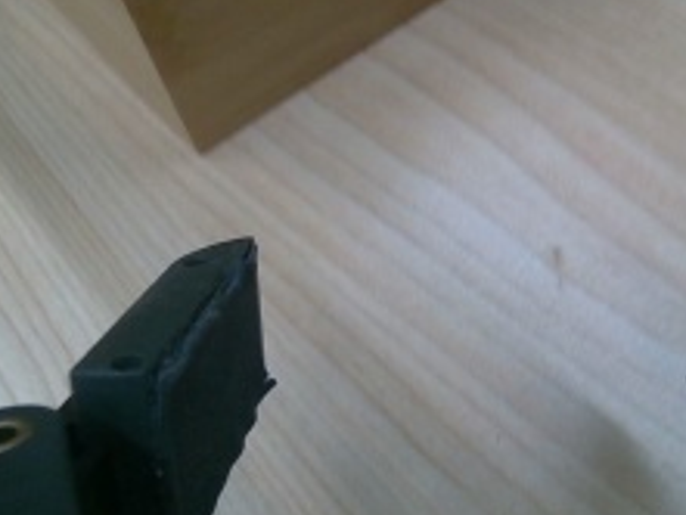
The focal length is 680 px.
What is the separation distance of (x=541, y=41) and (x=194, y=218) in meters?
0.095

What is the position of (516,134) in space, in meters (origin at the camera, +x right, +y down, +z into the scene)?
(0.040, -0.028, 0.151)

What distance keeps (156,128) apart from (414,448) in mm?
97

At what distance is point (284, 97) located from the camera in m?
0.163

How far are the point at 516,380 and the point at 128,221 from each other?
0.089 metres

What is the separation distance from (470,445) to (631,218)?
0.059 metres

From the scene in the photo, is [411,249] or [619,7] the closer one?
[411,249]

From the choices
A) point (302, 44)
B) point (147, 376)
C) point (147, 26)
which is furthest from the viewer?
point (302, 44)

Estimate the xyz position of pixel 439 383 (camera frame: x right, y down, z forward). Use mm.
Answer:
(18, 23, 125)

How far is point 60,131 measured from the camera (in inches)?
6.63

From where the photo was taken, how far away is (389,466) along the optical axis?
12.0cm

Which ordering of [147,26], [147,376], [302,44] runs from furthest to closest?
[302,44] → [147,26] → [147,376]

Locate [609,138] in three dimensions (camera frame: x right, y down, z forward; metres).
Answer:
(0.061, -0.027, 0.148)

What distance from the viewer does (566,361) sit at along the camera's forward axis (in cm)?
12.4

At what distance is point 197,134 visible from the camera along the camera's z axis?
0.153 metres

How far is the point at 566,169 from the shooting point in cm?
14.5

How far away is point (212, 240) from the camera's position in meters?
0.148

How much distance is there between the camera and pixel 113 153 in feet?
0.535

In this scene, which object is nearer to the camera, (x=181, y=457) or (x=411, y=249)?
(x=181, y=457)

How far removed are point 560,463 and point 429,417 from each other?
24mm

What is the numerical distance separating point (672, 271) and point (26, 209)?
13.9cm

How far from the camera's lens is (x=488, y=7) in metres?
0.173

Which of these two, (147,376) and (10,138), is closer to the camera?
(147,376)
